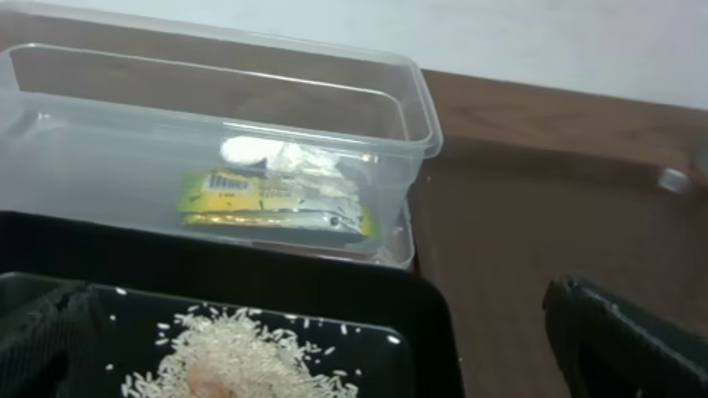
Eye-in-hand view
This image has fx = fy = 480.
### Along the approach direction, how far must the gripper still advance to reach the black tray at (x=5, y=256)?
~14.5 cm

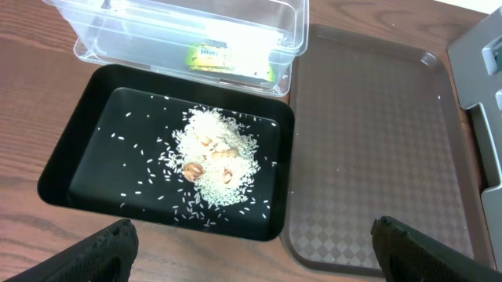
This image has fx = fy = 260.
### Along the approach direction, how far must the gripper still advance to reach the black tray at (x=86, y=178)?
~19.0 cm

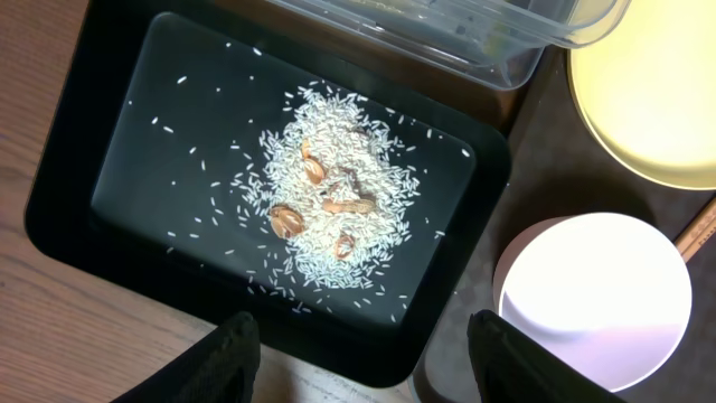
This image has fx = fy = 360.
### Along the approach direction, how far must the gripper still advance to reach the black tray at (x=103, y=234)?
~16.0 cm

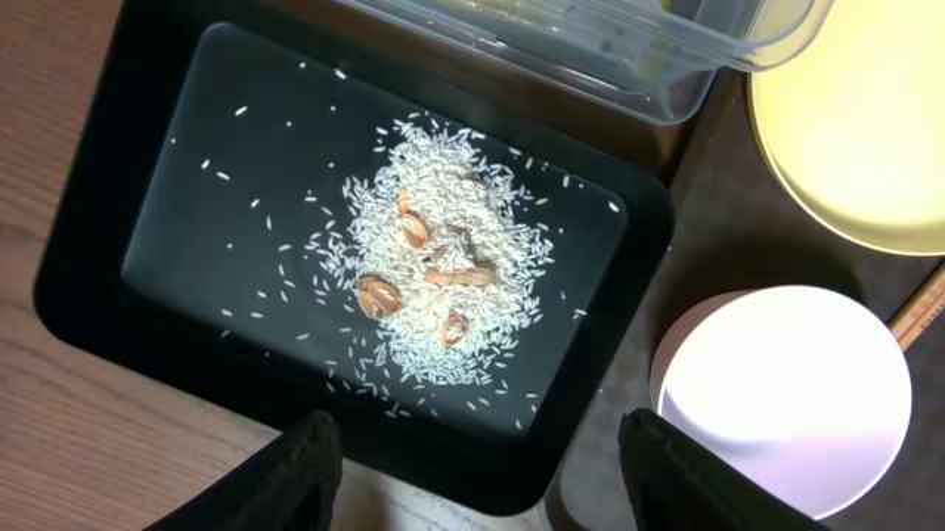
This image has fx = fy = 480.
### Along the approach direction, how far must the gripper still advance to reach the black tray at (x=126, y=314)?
~15.7 cm

